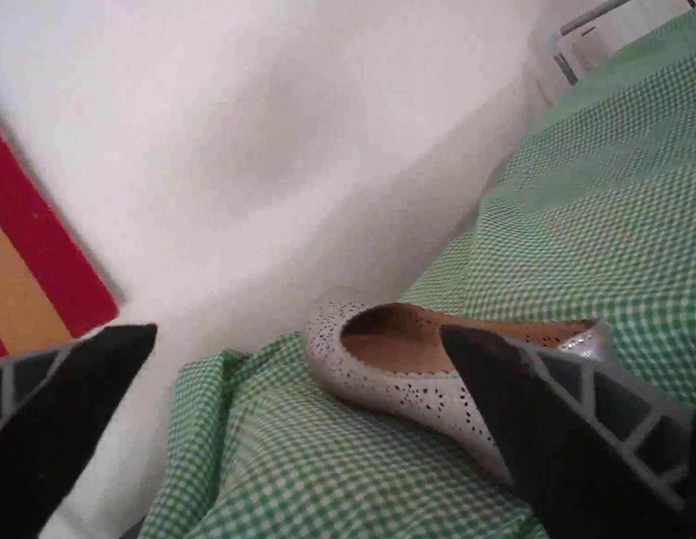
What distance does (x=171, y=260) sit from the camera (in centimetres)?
39.4

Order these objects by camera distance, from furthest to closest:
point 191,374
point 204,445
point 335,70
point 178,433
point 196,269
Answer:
point 335,70 → point 196,269 → point 191,374 → point 178,433 → point 204,445

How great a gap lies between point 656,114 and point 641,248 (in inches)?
8.92

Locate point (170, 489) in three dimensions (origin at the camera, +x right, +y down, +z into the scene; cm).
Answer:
(-10.7, 13.9, 26.7)

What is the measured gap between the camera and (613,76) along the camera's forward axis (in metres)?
0.486

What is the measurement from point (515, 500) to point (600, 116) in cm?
40.8

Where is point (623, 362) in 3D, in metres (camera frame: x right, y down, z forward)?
(0.127, 0.044, 0.205)

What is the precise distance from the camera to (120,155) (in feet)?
1.235

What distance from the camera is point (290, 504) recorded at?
19.1cm

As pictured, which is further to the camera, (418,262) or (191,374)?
(418,262)

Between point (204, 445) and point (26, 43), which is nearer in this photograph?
point (204, 445)

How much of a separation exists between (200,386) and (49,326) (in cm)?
13.6

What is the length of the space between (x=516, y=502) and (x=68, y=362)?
0.175m

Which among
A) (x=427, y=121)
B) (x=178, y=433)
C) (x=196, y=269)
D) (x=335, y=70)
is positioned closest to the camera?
(x=178, y=433)

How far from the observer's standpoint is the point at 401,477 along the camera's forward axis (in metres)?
0.200

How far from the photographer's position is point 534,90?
2.163 ft

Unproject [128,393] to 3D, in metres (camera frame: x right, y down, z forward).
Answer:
(-0.188, 0.112, 0.371)

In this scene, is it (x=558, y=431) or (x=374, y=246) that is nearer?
(x=558, y=431)

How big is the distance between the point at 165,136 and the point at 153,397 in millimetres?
243

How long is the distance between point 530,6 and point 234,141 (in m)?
0.578

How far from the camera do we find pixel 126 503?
0.364 metres

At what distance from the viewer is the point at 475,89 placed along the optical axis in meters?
0.598

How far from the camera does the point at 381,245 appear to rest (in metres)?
0.504
